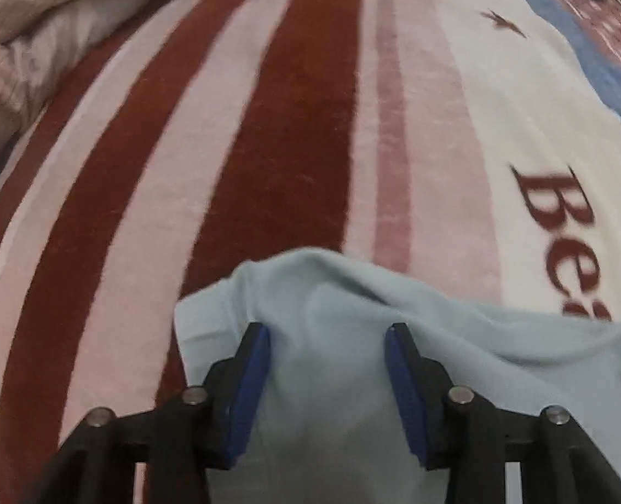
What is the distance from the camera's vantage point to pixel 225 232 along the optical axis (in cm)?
16.5

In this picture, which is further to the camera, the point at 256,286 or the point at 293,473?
the point at 256,286

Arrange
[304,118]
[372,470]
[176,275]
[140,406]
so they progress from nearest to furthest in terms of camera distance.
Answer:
1. [372,470]
2. [140,406]
3. [176,275]
4. [304,118]

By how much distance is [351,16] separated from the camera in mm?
246

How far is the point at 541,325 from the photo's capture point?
12.1 cm

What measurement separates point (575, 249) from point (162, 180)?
0.240 metres

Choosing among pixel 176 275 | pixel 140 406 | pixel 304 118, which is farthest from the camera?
pixel 304 118

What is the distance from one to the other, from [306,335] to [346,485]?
5.9 cm

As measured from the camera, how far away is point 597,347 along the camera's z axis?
0.345ft

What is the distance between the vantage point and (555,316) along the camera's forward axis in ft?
0.401

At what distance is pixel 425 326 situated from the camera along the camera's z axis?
0.396ft

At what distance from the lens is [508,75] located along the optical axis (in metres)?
0.195

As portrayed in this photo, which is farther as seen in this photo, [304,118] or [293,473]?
[304,118]

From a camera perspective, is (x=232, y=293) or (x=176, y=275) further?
(x=176, y=275)

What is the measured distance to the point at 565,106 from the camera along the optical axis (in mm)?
177

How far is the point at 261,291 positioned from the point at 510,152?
6.23 inches

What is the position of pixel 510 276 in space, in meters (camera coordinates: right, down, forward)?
(0.094, 0.012, 0.137)

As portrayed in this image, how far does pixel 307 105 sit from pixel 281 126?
0.023m

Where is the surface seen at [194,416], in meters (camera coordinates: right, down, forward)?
(-0.027, 0.038, 0.068)

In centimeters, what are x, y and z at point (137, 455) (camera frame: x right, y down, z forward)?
(-4.4, 5.1, 6.4)

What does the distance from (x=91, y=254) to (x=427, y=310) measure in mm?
187

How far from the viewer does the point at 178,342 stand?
137 millimetres

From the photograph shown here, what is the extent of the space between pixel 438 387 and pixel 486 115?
6.94 inches
